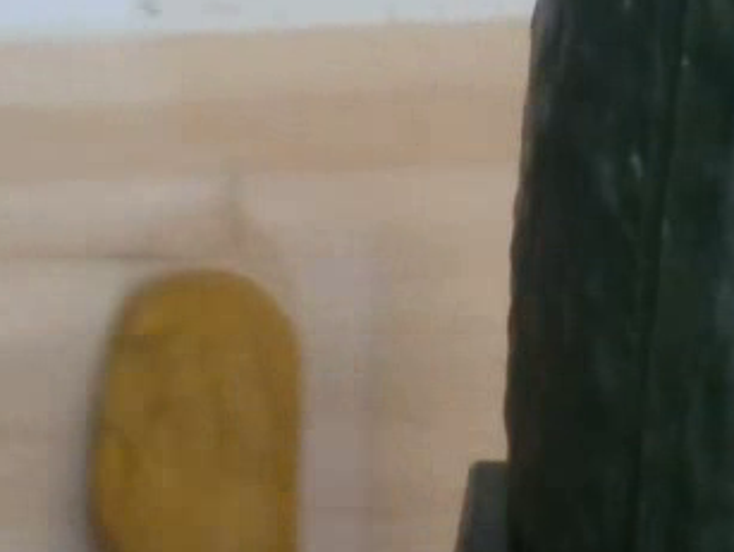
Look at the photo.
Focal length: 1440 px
Estimate the camera's range to the yellow-brown potato at x=197, y=445. I need it in m. Format: JSON
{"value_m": 0.337}

Estimate the camera's range to the cucumber at x=699, y=247. I need it in m. Format: JSON
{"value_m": 0.130}

Estimate the camera's range to the spot at x=187, y=108. I need it in m. Format: JSON
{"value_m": 0.421}

Estimate the camera's range to the spot at x=233, y=495. I need it in m. Format: JSON
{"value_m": 0.334}

